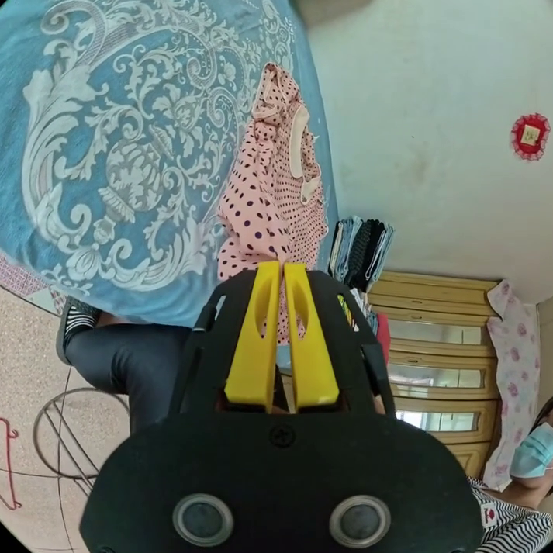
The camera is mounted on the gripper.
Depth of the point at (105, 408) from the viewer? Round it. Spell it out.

Fifty-five centimetres

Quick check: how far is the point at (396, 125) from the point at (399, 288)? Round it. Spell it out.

One hundred thirty-one centimetres

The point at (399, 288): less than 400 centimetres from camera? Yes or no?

Yes

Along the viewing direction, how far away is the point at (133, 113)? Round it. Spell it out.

Thirteen centimetres

